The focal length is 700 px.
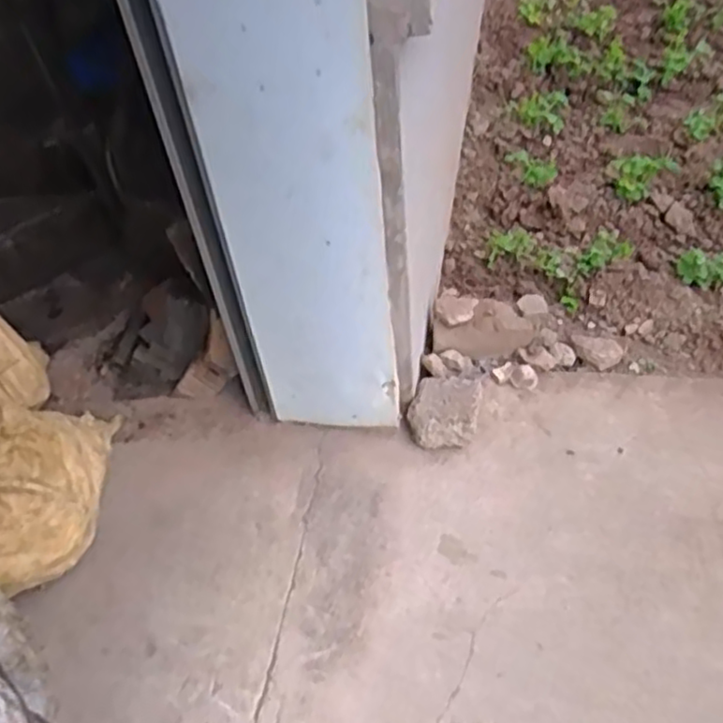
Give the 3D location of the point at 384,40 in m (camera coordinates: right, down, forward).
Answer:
(0.037, -0.449, 1.023)

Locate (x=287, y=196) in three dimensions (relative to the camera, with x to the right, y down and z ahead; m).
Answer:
(-0.111, -0.257, 1.146)

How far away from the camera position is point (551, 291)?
205.0cm

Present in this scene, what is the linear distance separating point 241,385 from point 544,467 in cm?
73.8

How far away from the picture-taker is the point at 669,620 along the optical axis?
4.499 ft

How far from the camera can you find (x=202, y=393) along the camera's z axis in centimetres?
174.3

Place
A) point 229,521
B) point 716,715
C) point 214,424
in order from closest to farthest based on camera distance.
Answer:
point 716,715 → point 229,521 → point 214,424

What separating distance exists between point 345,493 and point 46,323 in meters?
1.015

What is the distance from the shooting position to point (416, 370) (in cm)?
168.2

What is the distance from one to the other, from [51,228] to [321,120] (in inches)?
55.36

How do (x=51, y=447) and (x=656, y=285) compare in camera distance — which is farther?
(x=656, y=285)

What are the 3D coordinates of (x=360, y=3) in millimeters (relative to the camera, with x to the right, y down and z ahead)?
(3, -457, 940)

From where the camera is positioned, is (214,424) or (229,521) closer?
(229,521)

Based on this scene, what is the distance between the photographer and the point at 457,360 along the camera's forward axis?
177.6 cm

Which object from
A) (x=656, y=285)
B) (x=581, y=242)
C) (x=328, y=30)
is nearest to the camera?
(x=328, y=30)

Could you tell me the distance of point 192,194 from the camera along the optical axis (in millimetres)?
1198

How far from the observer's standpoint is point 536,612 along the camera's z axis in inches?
52.86

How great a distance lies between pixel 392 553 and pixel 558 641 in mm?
373

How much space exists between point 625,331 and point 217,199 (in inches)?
51.57

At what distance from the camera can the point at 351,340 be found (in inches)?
55.44

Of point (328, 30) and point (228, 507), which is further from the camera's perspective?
point (228, 507)

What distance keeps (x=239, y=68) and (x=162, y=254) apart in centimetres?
104.0

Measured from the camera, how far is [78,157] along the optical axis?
7.093 ft
